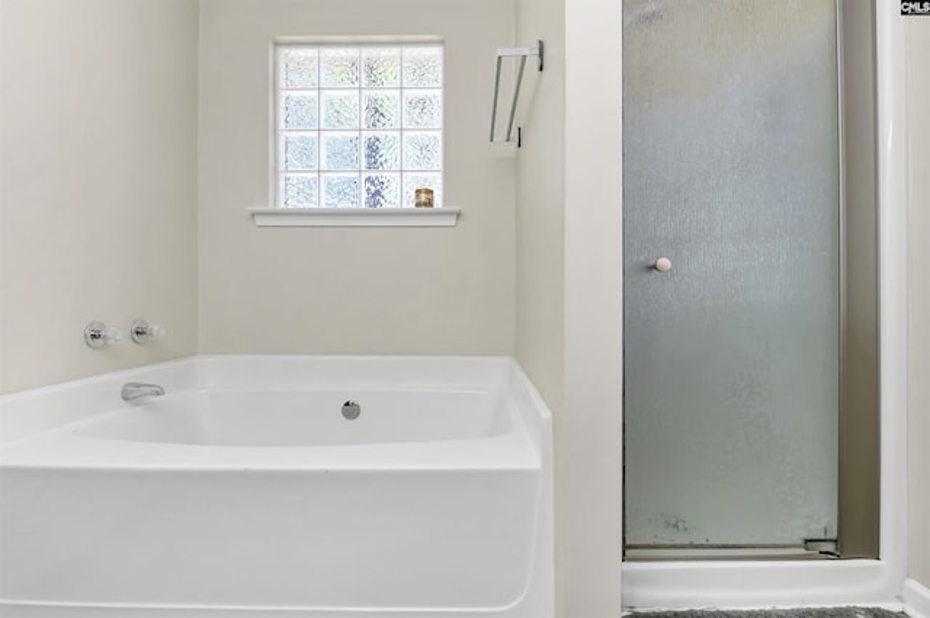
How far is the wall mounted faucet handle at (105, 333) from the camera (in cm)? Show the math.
Opposite edges: (83, 335), (122, 335)
Real size: about 11.0 cm
Size in the image = 122 - 83 = 39 px
Focal length: about 480 px
Depth = focal length * real size / size in the image = 480 * 11.0 / 39 = 135.4 cm
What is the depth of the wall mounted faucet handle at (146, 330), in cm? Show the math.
Opposite edges: (129, 331), (163, 331)
Real size: about 10.8 cm
Size in the image = 163 - 129 = 34 px
Depth = focal length * real size / size in the image = 480 * 10.8 / 34 = 152.5 cm
